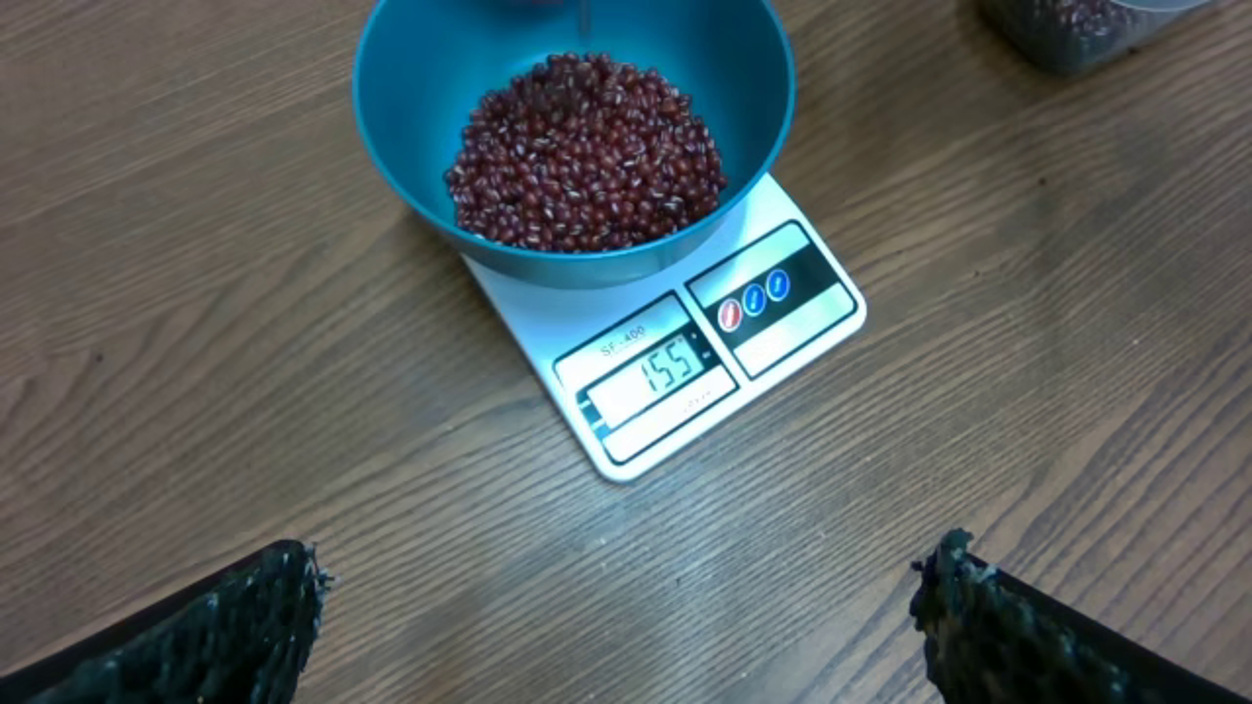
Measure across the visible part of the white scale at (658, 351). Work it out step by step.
Real size ≈ 15.1 cm
Edges: (540, 376), (800, 212)
Size in pixels = sqrt((800 - 540)^2 + (376 - 212)^2) = 307 px
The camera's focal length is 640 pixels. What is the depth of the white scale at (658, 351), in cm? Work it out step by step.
Distance = focal length * real size / size in pixels = 640 * 15.1 / 307 = 31.5 cm
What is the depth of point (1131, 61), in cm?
38.5
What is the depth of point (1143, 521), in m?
0.29
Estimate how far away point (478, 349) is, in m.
0.31
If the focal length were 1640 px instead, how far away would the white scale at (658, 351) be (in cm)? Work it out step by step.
Distance = focal length * real size / size in pixels = 1640 * 15.1 / 307 = 80.7 cm
